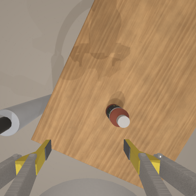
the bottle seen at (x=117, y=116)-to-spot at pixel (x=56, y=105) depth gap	68 millimeters
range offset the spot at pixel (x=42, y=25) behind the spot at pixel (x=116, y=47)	604 millimeters
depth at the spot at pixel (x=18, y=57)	980 millimeters
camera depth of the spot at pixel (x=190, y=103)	424 millimeters
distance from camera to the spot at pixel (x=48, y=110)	368 millimeters
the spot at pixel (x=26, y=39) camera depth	971 millimeters
